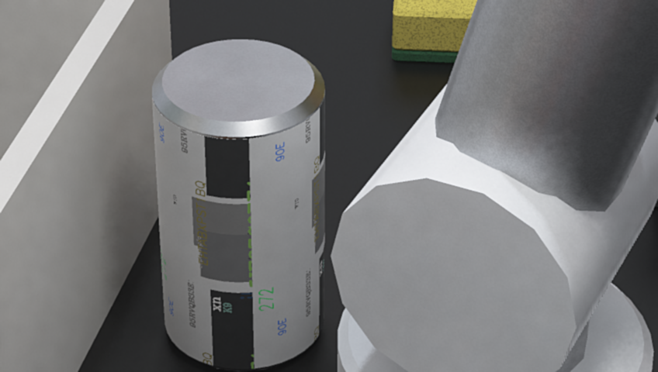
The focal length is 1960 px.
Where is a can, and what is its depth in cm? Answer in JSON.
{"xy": [241, 202], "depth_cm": 73.9}
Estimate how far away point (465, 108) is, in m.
0.674
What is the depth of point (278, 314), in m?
0.776
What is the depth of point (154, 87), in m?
0.746
